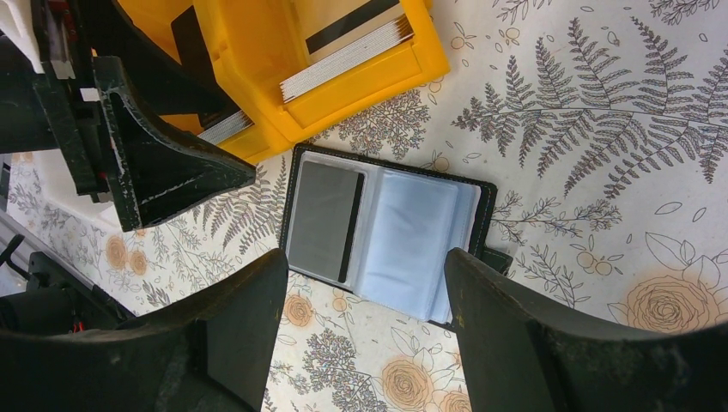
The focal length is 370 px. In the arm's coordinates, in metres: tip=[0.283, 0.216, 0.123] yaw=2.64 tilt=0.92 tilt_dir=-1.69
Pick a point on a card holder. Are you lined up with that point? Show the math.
Card holder: pixel (378, 214)
Where the gripper would land if lowered vertically: (439, 230)
Error right in the image ≈ -0.044 m
Error up in the image ≈ 0.010 m
Image right, in the arm's axes = (cos(yaw), sin(yaw)) = (cos(2.64), sin(2.64)) = (-0.877, 0.481)
Image up, in the arm's axes = (-sin(yaw), cos(yaw)) = (-0.481, -0.877)
Move = error right × image right + error up × image up = -0.044 × (-0.877, 0.481) + 0.010 × (-0.481, -0.877) = (0.034, -0.030) m
New position = tip + move = (0.283, 0.216) + (0.034, -0.030) = (0.317, 0.186) m
Length of the move = √(0.034² + (-0.030)²) = 0.045 m
Lined up (within 0.02 m)? 0.045 ≥ 0.02, so no
